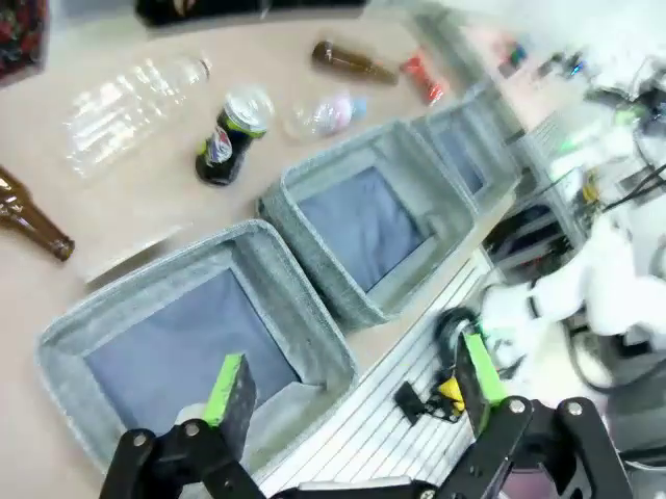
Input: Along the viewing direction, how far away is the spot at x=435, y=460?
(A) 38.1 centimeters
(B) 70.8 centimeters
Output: (B)
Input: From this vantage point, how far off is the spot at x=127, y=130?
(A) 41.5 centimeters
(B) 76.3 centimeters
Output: (A)
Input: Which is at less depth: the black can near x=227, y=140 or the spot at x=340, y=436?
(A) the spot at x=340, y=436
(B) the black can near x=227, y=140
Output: (B)
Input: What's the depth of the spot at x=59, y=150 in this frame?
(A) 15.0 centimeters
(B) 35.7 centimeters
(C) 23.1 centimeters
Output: (B)
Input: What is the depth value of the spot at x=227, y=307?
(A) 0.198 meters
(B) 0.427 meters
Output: (B)
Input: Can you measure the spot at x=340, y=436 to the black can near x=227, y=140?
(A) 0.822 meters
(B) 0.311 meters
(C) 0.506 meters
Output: (C)
